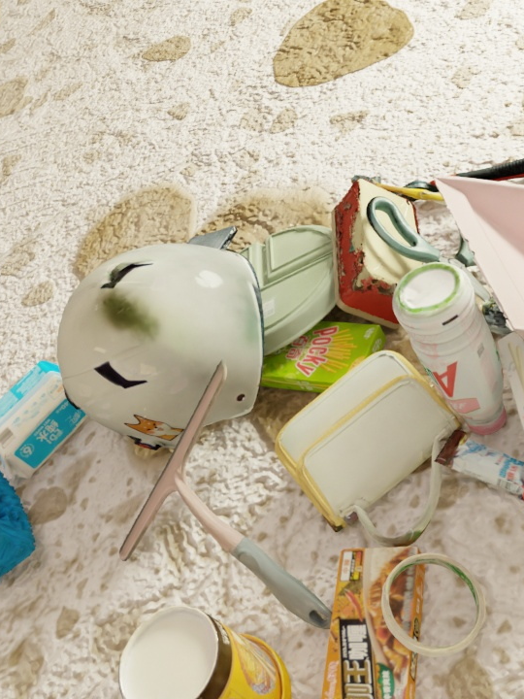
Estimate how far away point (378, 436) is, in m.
0.83
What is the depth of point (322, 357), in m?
0.98
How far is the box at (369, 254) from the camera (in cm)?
99.3
